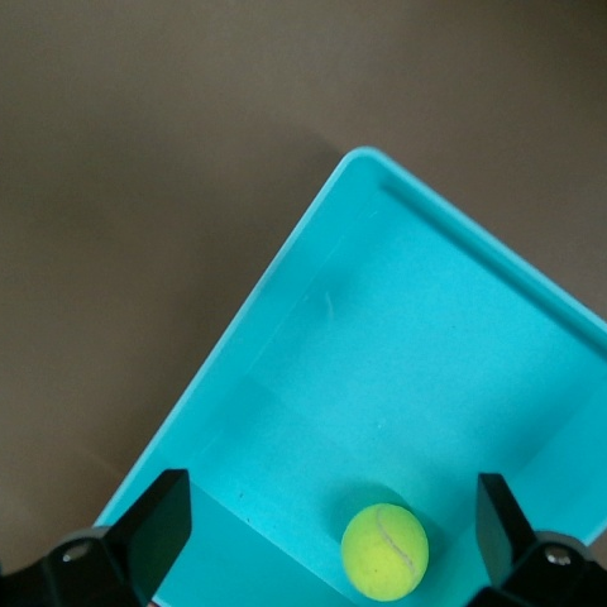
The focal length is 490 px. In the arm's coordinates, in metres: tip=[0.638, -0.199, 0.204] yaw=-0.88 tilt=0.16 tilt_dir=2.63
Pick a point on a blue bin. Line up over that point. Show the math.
Blue bin: pixel (398, 361)
Going straight down, the gripper lands at: (392, 338)
Gap right in the picture ≈ 0.004 m
Gap up in the picture ≈ -0.017 m
Picture right, in the arm's axes = (cos(yaw), sin(yaw)) = (cos(-0.88), sin(-0.88)) = (0.637, -0.771)
Picture up, in the arm's axes = (-sin(yaw), cos(yaw)) = (0.771, 0.637)
Move = gap right × picture right + gap up × picture up = 0.004 × (0.637, -0.771) + (-0.017) × (0.771, 0.637) = (-0.011, -0.014) m
Target = tip + move = (0.638, -0.199) + (-0.011, -0.014) = (0.627, -0.213) m
Distance to move = √((-0.011)² + (-0.014)²) = 0.018 m
Already lined up (within 0.02 m)? 0.018 < 0.02, so yes
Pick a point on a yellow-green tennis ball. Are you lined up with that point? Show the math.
Yellow-green tennis ball: pixel (385, 543)
Going straight down, the gripper lands at: (392, 338)
Gap right in the picture ≈ -0.002 m
Gap up in the picture ≈ -0.136 m
Picture right, in the arm's axes = (cos(yaw), sin(yaw)) = (cos(-0.88), sin(-0.88)) = (0.637, -0.771)
Picture up, in the arm's axes = (-sin(yaw), cos(yaw)) = (0.771, 0.637)
Move = gap right × picture right + gap up × picture up = -0.002 × (0.637, -0.771) + (-0.136) × (0.771, 0.637) = (-0.106, -0.085) m
Target = tip + move = (0.638, -0.199) + (-0.106, -0.085) = (0.532, -0.284) m
Distance to move = √((-0.106)² + (-0.085)²) = 0.136 m
Lined up (within 0.02 m)? 0.136 ≥ 0.02, so no
